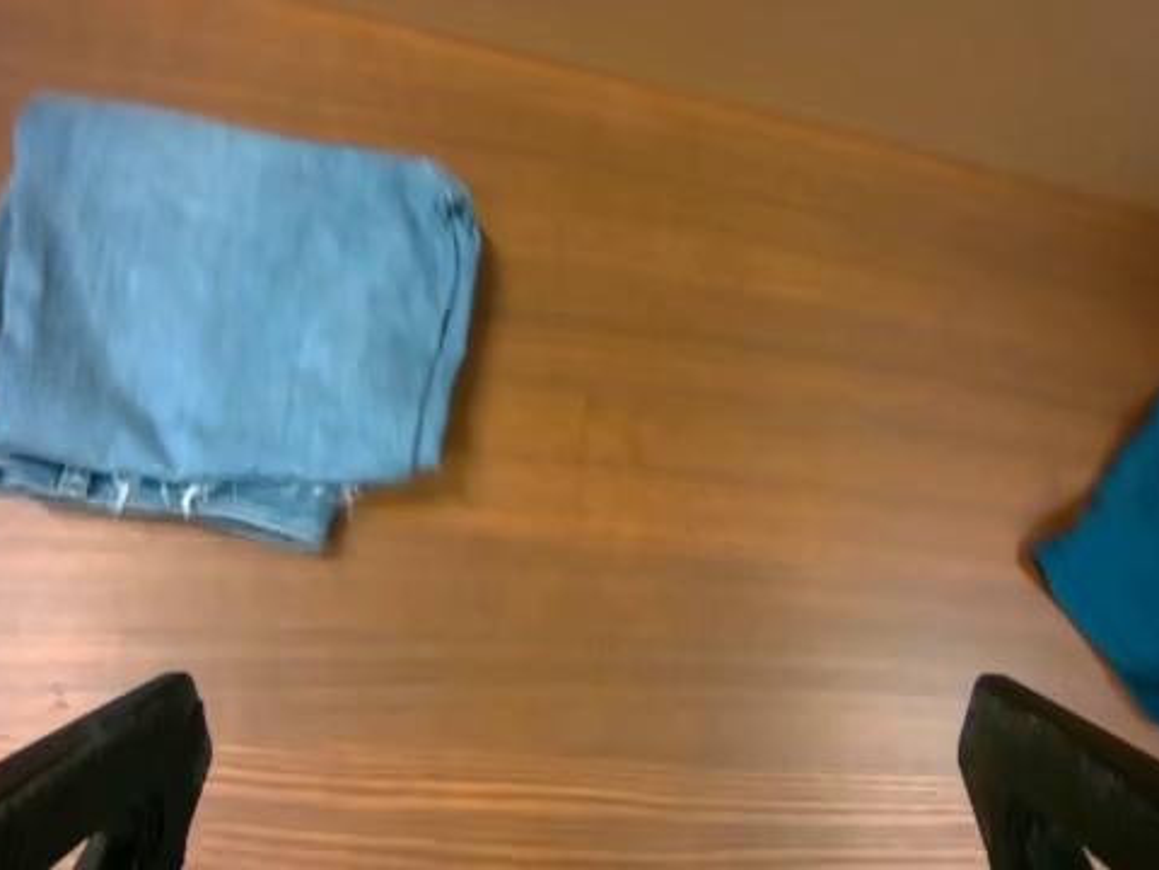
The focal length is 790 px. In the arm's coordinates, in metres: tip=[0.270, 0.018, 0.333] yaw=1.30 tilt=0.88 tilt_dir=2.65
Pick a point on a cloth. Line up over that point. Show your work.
Cloth: at (211, 329)
Spot straight below the gripper: (414, 749)
Offset right in the image ~ -0.130 m
Offset up in the image ~ 0.208 m
Image right, in the arm's axes = (cos(yaw), sin(yaw)) = (cos(1.30), sin(1.30)) = (0.267, 0.964)
Image up, in the arm's axes = (-sin(yaw), cos(yaw)) = (-0.964, 0.267)
Move = offset right * image right + offset up * image up = -0.130 * (0.267, 0.964) + 0.208 * (-0.964, 0.267) = (-0.235, -0.070) m
Target = tip + move = (0.270, 0.018) + (-0.235, -0.070) = (0.035, -0.052) m
Length of the move = sqrt((-0.235)**2 + (-0.070)**2) = 0.245 m
Lined up before moving (within 0.02 m)? 0.245 >= 0.02, so no
